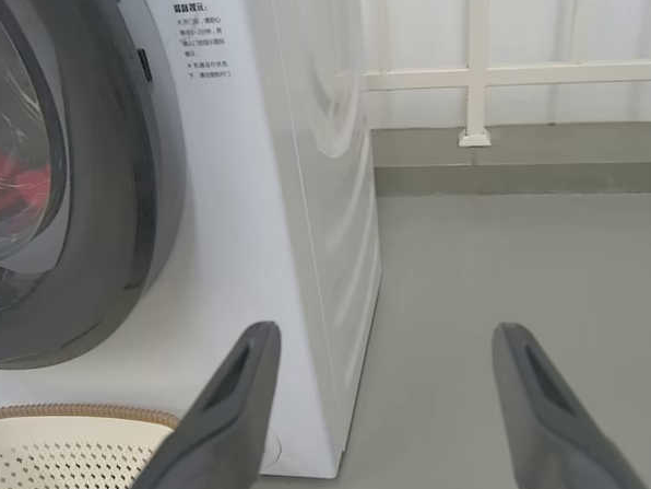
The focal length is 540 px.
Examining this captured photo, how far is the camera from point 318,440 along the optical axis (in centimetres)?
55.4

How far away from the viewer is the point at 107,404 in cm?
58.9

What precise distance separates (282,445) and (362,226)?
12.85 inches

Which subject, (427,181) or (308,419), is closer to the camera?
(308,419)

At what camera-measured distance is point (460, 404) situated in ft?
2.259

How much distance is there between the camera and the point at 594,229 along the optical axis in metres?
1.027

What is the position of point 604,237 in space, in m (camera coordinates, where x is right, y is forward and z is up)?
(0.535, 0.992, 0.013)

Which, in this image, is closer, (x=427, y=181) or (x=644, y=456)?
(x=644, y=456)

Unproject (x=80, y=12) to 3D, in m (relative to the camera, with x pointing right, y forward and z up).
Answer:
(-0.140, 0.330, 0.132)

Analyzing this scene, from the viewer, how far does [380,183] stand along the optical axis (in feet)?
4.203

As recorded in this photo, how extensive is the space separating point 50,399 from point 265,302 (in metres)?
0.311

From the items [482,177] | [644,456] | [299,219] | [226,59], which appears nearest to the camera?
[226,59]

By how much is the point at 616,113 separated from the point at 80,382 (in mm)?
1302

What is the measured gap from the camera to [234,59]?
37.2cm

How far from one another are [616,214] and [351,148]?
69.0 cm

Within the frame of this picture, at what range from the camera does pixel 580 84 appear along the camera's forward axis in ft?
4.250

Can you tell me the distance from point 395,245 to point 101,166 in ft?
2.490

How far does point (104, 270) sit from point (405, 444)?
41.3 centimetres

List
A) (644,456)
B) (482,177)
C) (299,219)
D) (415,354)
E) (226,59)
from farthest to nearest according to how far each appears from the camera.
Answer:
(482,177) → (415,354) → (644,456) → (299,219) → (226,59)

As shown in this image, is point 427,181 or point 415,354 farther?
point 427,181

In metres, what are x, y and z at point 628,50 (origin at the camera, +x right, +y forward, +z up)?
(0.682, 1.191, 0.435)

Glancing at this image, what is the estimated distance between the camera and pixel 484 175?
47.77 inches

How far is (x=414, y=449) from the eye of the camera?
0.636 meters
